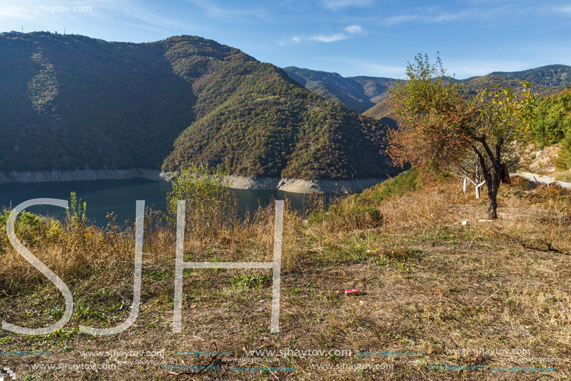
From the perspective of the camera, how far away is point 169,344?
108 inches

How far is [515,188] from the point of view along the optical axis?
13.4 metres

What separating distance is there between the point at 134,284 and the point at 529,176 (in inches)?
863

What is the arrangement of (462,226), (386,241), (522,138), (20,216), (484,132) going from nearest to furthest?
(386,241) → (462,226) → (484,132) → (522,138) → (20,216)

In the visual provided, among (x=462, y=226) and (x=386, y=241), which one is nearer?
(x=386, y=241)

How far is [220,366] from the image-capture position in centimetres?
243

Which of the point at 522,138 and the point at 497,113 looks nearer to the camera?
the point at 497,113

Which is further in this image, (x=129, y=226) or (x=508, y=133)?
(x=508, y=133)

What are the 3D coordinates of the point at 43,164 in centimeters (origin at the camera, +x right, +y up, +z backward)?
(-6225, 656, -7538)

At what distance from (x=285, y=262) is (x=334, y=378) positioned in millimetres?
2355

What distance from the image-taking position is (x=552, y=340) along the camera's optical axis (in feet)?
8.78

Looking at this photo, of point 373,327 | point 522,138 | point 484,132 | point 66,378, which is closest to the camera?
point 66,378

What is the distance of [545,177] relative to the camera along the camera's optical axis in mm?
18344

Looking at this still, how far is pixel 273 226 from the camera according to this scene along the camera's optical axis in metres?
5.95

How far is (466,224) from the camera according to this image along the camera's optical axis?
7324mm

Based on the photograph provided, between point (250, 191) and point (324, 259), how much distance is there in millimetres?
65676

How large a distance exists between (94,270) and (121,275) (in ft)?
1.23

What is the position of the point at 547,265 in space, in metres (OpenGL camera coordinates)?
(4.01, -1.15, -4.50)

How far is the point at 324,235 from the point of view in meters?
6.45

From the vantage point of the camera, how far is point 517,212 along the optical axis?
884 cm

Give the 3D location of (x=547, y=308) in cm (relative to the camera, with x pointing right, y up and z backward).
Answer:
(287, -129, -321)

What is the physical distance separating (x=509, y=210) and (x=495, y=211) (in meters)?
1.79

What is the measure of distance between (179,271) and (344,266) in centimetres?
257
